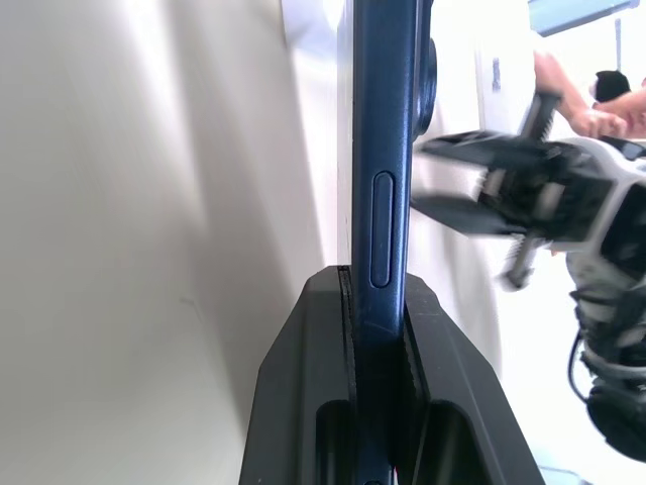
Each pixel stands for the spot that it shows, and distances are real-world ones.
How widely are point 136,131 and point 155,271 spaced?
0.040 m

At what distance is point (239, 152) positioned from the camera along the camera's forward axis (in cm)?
14.2

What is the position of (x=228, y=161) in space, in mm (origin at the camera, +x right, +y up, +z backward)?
(-33, 29, -138)

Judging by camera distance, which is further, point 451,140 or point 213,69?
point 451,140

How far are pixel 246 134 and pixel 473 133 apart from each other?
119 mm

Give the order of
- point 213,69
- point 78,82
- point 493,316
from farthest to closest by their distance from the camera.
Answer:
point 493,316 → point 213,69 → point 78,82

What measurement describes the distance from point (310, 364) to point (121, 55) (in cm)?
10.2

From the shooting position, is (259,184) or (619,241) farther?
(619,241)

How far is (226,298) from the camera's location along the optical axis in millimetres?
131

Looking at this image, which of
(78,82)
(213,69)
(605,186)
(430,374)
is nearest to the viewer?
(430,374)

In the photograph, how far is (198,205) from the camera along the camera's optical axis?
0.126 m

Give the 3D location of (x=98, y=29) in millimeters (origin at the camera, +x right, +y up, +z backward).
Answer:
(-60, 58, -105)

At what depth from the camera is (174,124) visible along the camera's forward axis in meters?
0.122

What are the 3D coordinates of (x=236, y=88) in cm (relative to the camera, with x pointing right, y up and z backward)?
(-3.1, 5.7, -14.3)

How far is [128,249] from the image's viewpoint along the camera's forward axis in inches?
4.22

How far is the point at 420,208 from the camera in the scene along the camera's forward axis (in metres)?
0.207

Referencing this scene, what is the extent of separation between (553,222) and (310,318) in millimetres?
186

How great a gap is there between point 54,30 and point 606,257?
0.800 feet

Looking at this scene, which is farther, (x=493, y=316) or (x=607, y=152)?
(x=493, y=316)

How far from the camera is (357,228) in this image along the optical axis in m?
0.067

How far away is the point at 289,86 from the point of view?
16.6 cm

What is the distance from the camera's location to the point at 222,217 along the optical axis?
0.133m

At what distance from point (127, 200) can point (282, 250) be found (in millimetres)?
61
